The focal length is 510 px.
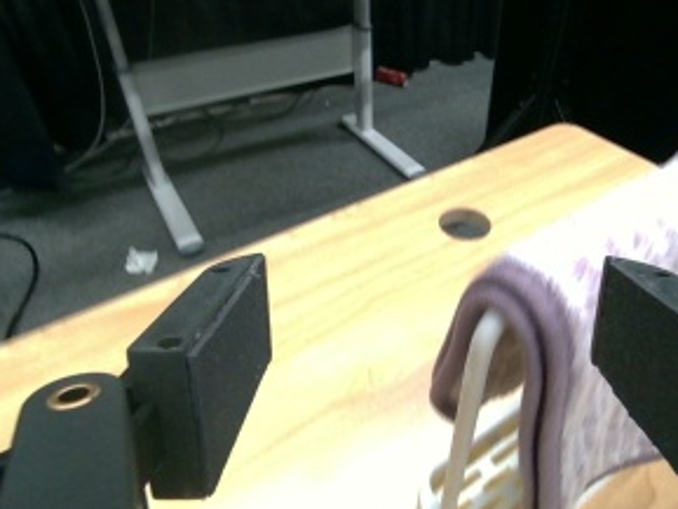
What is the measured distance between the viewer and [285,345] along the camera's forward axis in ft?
1.220

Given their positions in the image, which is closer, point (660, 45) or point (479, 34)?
point (660, 45)

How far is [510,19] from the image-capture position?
1.441m

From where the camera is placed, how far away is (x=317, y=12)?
6.412 feet

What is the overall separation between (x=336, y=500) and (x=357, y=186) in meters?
1.419

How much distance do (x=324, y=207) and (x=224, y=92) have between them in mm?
484

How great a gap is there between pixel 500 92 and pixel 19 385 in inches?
60.97

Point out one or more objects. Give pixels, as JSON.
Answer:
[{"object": "towel", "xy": [566, 308]}]

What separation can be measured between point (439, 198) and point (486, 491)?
29.7 cm

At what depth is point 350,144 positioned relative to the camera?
6.116ft

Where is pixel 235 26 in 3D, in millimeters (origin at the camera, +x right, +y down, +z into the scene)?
(-365, -815, 1856)

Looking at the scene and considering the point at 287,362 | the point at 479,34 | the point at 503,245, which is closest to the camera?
the point at 287,362

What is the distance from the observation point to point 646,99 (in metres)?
1.248

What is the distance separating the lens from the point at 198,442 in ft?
0.235

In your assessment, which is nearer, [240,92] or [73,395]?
[73,395]

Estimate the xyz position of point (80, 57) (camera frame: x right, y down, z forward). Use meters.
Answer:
(-0.813, -0.625, 1.678)

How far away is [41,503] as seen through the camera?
0.165 ft

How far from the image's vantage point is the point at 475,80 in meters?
2.314
